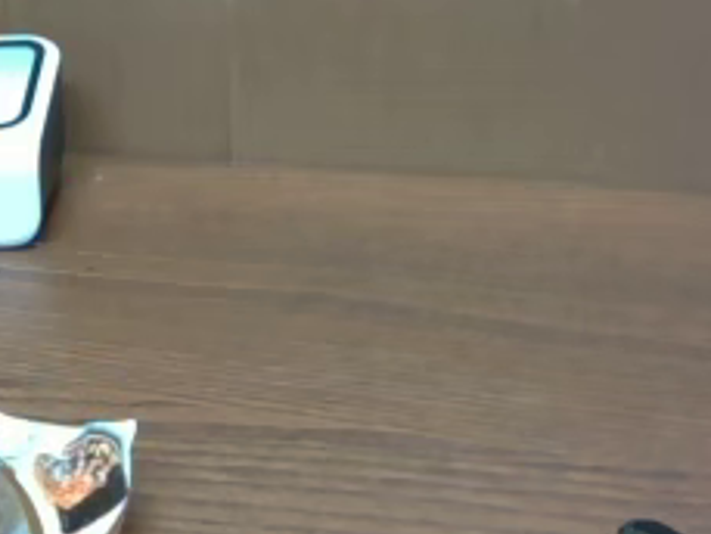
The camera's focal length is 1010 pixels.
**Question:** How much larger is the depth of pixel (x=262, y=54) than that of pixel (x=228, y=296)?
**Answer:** Estimated 11.8 centimetres.

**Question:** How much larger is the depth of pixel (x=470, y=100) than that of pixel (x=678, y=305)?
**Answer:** Estimated 10.7 centimetres.

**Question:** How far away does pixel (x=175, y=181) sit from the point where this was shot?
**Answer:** That's 62.8 centimetres.

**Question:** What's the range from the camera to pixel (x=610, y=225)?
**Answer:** It's about 59.2 centimetres away.

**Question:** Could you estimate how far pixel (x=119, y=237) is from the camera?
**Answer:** Depth: 56.0 centimetres.

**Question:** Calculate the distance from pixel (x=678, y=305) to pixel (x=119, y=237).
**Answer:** Looks like 28.4 centimetres.

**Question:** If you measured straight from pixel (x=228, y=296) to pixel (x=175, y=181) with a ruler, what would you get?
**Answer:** About 14.8 centimetres.

